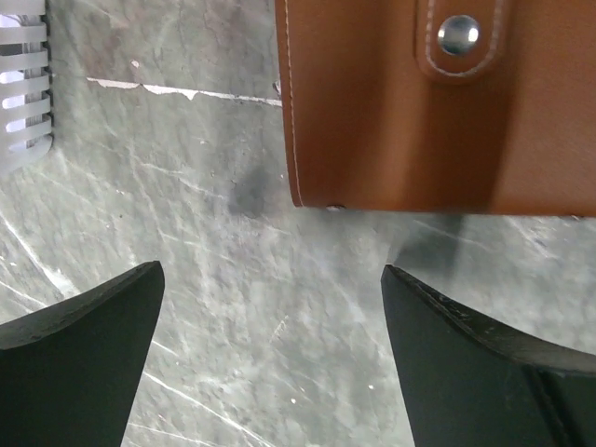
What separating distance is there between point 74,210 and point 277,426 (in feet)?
0.519

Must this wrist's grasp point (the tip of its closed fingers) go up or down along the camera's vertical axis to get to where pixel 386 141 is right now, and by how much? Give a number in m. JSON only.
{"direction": "up", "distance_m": 0.044}

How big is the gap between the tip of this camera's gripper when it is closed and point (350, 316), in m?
0.048

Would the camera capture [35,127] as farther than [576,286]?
Yes

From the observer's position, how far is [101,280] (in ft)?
0.702

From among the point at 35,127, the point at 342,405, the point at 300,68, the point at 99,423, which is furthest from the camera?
the point at 342,405

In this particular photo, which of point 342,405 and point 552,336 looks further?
point 342,405

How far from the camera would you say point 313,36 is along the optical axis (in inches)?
4.62

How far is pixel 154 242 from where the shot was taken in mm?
191

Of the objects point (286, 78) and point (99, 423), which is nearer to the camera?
point (99, 423)

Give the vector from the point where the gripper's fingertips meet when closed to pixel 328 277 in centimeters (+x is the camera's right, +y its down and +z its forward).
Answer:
(2.3, 0.4, 2.1)

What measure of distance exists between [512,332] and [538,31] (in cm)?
7.6

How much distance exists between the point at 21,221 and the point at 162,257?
0.088 m

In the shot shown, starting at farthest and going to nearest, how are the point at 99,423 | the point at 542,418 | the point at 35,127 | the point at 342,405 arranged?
the point at 342,405
the point at 35,127
the point at 99,423
the point at 542,418

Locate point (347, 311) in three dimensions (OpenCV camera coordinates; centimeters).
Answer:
(2.1, 3.8, 17.5)

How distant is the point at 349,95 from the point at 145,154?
95 mm

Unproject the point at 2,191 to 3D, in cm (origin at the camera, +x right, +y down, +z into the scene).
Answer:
(-15.7, -1.7, 20.7)

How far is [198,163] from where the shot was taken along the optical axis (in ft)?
0.543

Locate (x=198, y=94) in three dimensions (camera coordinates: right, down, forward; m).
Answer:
(-0.038, -0.049, 0.153)

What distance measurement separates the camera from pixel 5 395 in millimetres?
66

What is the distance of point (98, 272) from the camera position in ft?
0.694

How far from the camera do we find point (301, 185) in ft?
0.457

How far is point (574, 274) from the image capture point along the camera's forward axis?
141 mm

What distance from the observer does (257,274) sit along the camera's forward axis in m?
0.181

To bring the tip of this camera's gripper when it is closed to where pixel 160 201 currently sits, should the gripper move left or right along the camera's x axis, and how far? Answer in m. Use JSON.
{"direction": "left", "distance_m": 0.052}

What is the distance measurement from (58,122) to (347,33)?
138 millimetres
